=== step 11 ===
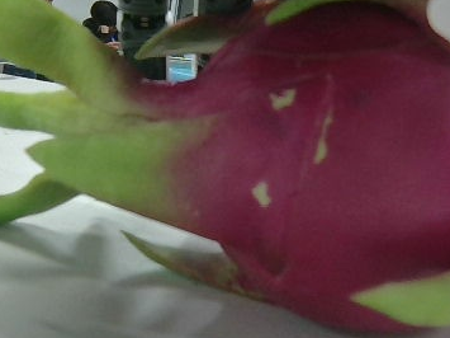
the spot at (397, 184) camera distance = 12.0 centimeters.
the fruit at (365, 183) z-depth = 12.1 centimeters.
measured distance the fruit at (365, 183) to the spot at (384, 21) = 3.4 centimeters.
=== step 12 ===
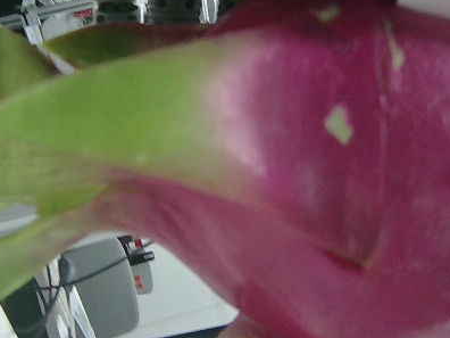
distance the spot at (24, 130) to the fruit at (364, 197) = 5.5 centimeters.
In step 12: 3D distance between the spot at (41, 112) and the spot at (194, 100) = 2.5 centimeters.
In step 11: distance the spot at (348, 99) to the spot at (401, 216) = 2.7 centimeters.
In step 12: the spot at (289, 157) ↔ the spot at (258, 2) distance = 2.6 centimeters.
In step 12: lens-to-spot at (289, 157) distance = 8.0 centimeters.
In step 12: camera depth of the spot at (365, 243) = 8.4 centimeters.
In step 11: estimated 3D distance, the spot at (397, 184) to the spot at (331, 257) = 3.3 centimeters.
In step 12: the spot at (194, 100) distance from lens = 8.0 centimeters.
